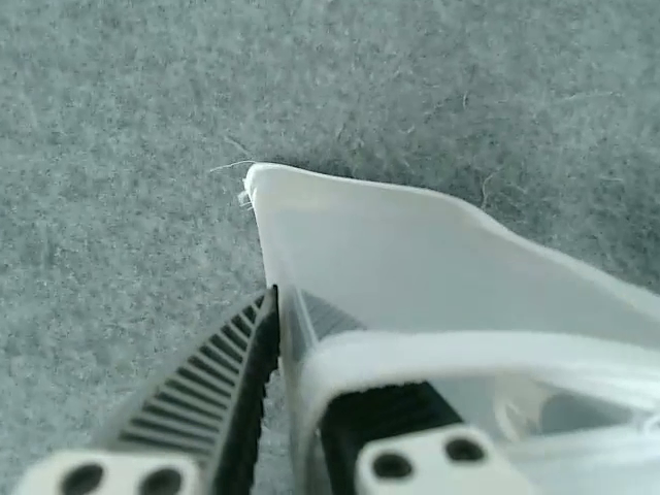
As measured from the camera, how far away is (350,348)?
0.331ft

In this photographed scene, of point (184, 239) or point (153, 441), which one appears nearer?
point (153, 441)

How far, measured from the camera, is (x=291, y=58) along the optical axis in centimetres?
27.7

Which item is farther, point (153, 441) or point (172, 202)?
point (172, 202)

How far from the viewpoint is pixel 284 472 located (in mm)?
272

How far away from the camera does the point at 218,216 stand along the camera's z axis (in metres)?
0.271

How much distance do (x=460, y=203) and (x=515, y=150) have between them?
49mm

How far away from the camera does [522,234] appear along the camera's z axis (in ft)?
0.924

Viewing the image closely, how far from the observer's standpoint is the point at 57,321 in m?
0.265

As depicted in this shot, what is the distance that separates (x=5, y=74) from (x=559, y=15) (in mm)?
331

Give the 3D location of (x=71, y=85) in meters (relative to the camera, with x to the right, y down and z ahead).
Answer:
(-0.148, -0.095, 0.266)

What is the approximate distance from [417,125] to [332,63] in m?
0.063

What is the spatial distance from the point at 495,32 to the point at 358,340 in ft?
0.850

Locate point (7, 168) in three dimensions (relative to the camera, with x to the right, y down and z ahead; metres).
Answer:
(-0.183, -0.048, 0.264)

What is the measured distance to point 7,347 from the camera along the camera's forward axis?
0.864 feet

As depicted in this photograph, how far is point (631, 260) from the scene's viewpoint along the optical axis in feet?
0.950

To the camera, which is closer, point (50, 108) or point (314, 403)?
point (314, 403)

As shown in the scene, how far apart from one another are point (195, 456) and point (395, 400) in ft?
0.121

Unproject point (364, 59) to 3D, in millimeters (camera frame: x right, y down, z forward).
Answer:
(20, -116, 280)

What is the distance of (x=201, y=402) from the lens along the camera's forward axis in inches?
3.54
